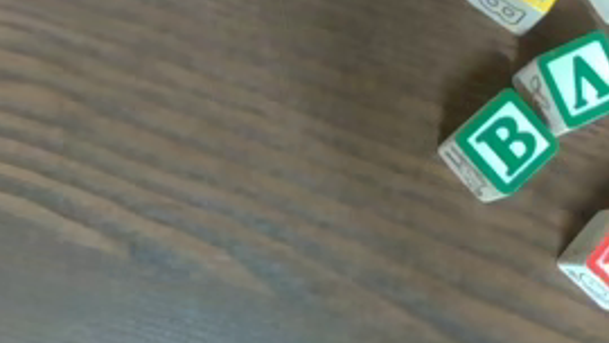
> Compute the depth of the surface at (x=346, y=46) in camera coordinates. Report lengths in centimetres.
Estimated at 30.2 centimetres.
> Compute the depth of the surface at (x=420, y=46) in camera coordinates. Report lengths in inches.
It's about 11.9 inches away.
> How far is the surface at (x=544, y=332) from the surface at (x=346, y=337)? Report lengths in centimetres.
I get 8.1 centimetres.
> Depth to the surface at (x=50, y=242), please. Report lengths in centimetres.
Maybe 29.1 centimetres.
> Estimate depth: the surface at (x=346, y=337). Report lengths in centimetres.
About 28.8 centimetres.
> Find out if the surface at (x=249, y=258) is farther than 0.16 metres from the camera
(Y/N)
Y
